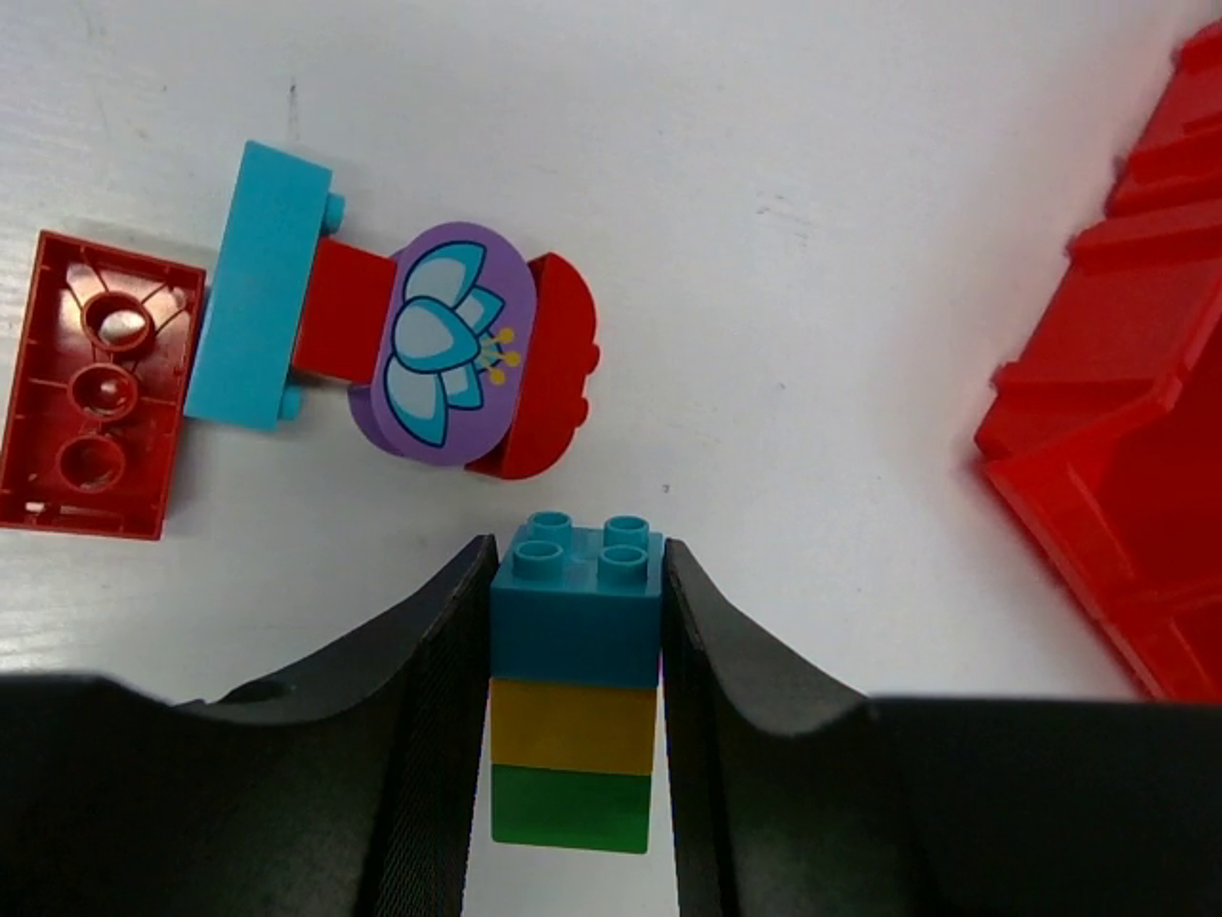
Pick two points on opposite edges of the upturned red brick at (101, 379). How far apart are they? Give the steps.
True size: about 6.3 cm
Opposite edges: (74, 531), (124, 251)
Size in pixels = sqrt((124 - 74)^2 + (531 - 251)^2) = 284 px
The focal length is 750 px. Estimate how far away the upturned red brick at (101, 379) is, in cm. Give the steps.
Distance from the camera = focal length * true size / size in pixels = 750 * 6.3 / 284 = 16.6 cm
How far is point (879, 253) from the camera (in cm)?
30.7
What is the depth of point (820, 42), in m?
0.284
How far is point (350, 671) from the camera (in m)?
0.082
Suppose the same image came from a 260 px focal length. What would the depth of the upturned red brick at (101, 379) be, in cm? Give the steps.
Distance from the camera = focal length * true size / size in pixels = 260 * 6.3 / 284 = 5.8 cm
